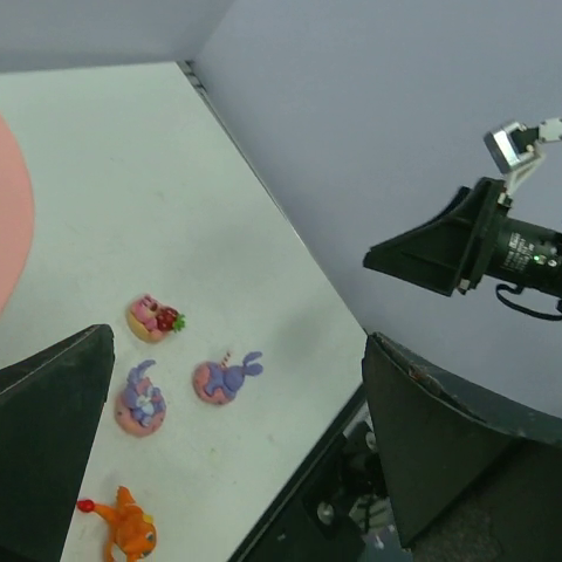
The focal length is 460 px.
The orange toy at (x=130, y=526) — how far ahead of the fingertips along the approach axis, in cm?
1.9 centimetres.
Relative to my fingertips, how far to the side is the orange toy at (x=130, y=526), in cm?
Left: 11.5 centimetres.
